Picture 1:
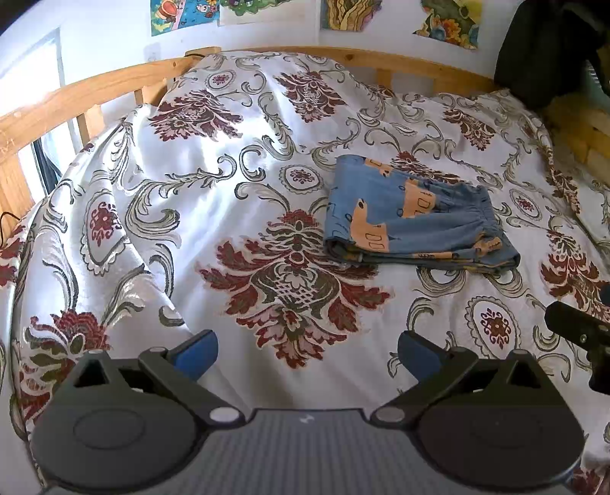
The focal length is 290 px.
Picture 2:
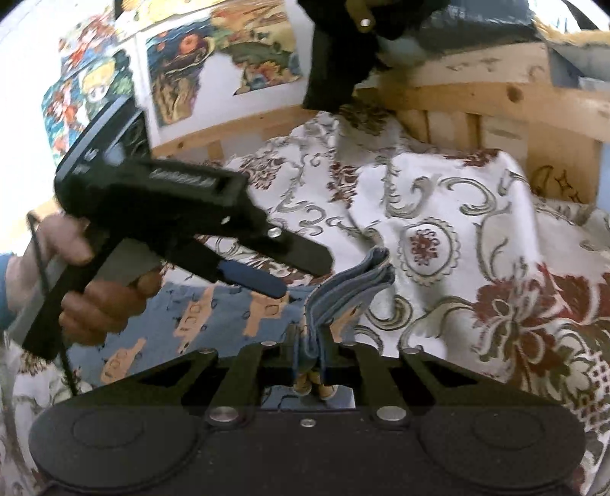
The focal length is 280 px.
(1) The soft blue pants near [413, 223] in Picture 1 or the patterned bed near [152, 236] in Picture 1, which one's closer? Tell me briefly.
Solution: The patterned bed, by the look of it.
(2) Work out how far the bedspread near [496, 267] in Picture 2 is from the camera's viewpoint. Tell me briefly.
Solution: Close to 18.6 centimeters.
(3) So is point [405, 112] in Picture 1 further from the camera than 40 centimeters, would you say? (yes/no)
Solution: Yes
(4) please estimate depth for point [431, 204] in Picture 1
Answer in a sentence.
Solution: It's 31.5 centimeters away.
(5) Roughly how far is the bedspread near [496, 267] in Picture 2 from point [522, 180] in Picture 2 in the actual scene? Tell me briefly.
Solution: ~8.0 centimeters
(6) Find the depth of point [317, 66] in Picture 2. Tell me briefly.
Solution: About 55.7 centimeters from the camera.
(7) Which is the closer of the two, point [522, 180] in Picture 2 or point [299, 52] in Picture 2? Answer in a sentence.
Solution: Point [522, 180] in Picture 2 sits closer.
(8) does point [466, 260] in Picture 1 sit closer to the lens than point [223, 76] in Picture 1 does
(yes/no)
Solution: Yes
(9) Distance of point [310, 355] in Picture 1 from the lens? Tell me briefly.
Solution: About 19.3 centimeters.
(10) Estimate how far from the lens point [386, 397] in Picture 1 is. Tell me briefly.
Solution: Maybe 17.8 centimeters.
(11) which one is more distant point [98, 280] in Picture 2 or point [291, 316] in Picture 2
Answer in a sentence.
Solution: Point [291, 316] in Picture 2 lies farther out.
